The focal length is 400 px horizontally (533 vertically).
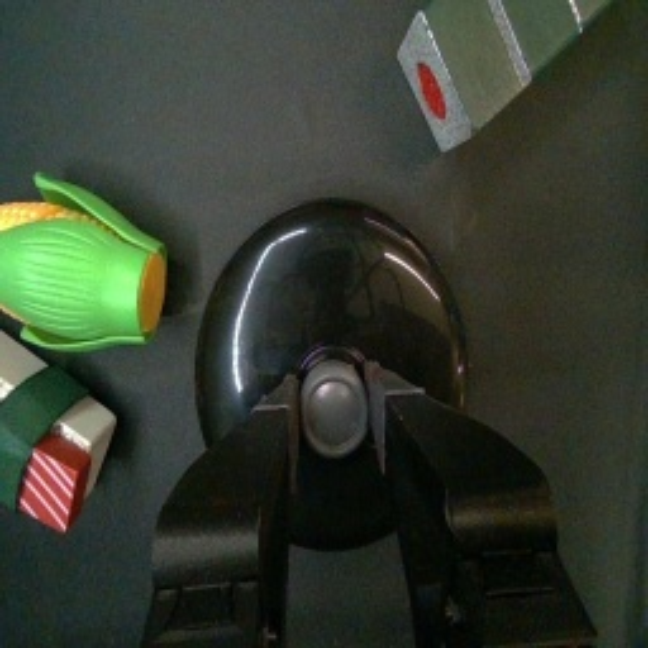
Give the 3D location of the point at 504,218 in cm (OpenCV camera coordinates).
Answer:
(8.3, -3.7, 18.2)

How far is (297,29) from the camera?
17.5 centimetres

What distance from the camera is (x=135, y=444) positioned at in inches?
7.69

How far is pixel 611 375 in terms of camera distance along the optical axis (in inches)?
7.49

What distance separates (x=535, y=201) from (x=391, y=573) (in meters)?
0.152

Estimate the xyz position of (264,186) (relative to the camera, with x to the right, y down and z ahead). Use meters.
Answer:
(-0.028, -0.048, 0.182)

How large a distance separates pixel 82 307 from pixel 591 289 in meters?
0.218

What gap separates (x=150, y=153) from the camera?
0.181 m

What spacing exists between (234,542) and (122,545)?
0.555 ft

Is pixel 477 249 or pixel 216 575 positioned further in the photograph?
pixel 477 249

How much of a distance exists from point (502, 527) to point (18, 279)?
0.546 ft

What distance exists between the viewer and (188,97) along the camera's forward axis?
17.8 centimetres

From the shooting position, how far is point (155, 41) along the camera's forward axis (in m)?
0.176

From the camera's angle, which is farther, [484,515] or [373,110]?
[373,110]

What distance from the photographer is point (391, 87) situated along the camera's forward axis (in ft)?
0.577

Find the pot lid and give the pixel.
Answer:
(330,332)

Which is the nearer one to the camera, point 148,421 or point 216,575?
point 216,575

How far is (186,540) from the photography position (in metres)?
0.070
